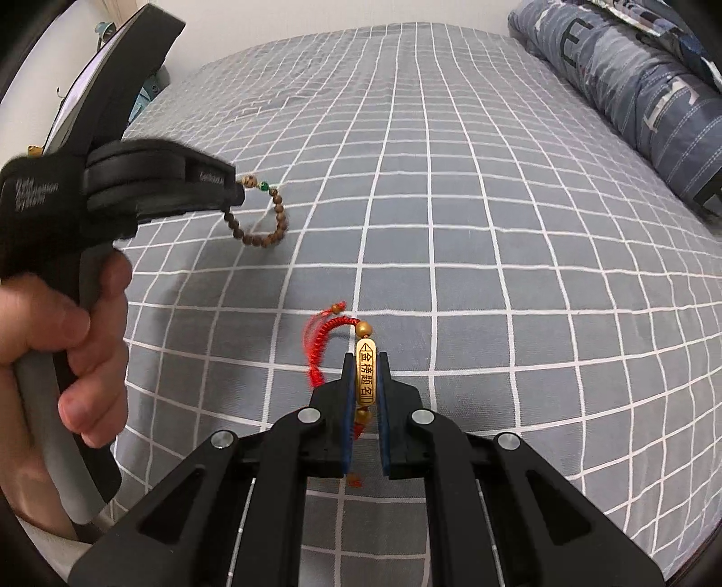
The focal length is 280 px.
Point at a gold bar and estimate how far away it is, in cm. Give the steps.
Pixel: (364, 347)
Opposite edges: (365, 337), (366, 406)
Size in the image = sqrt((366 - 365)**2 + (406 - 337)**2) = 69 px
Real size ~ 2.8 cm
Depth = focal length * real size / size in the image = 280 * 2.8 / 69 = 11.4 cm
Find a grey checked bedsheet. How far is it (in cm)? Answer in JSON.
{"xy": [527, 274], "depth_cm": 17.5}
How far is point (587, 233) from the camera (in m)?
0.19
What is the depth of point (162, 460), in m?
0.13
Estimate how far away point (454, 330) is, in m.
0.16
